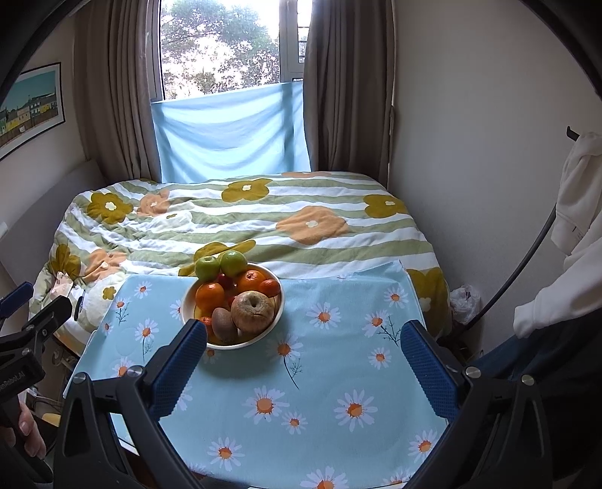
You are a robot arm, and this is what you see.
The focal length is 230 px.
Q: Let's figure out how wide the green apple near (233,262) is. Answer in centimeters.
A: Maybe 5.2 centimetres.
Q: How far is the green apple near (233,262) away from the fruit bowl near (189,309) in centimeters?
A: The distance is about 12.9 centimetres.
